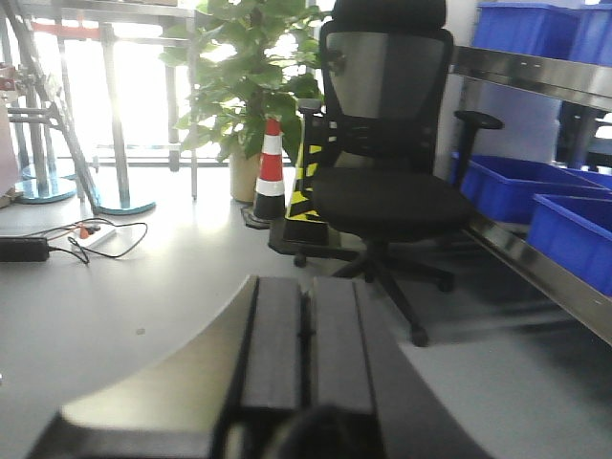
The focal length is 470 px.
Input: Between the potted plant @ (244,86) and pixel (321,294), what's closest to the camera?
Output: Pixel (321,294), by the look of it.
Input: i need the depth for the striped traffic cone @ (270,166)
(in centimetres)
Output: About 219.5 cm.
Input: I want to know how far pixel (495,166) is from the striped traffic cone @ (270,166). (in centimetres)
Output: I'd say 96.1 cm.
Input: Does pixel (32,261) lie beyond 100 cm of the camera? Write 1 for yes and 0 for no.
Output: 1
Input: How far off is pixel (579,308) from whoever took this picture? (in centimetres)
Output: It's 124.8 cm away.
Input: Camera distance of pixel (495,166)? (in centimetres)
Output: Maybe 186.5 cm.
